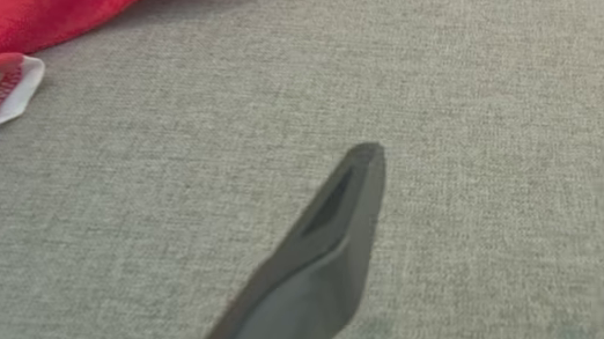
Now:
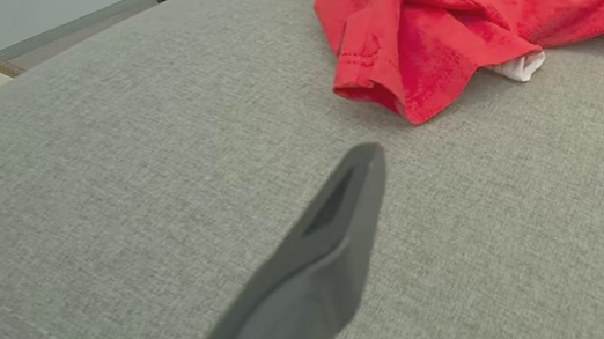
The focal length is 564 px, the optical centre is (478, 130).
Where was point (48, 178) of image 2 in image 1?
out of view
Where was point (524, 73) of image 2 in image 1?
[2, 108]
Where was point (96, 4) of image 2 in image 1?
out of view
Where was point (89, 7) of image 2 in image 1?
out of view
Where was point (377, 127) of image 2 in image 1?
out of view
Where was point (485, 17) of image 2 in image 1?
out of view
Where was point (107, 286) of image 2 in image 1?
out of view
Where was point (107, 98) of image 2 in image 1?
out of view
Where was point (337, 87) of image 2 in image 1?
out of view
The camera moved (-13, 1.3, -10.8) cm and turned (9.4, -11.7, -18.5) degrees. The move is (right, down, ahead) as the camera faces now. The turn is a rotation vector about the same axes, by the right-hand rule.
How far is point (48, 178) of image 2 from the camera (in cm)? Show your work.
Same point in image 1: out of view, so can't triangulate
Depth by eye ≈ 23.4 cm
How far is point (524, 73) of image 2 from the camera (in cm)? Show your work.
Same point in image 1: (2, 108)
Lens distortion: too large to triangulate
Depth by eye ≈ 30.9 cm
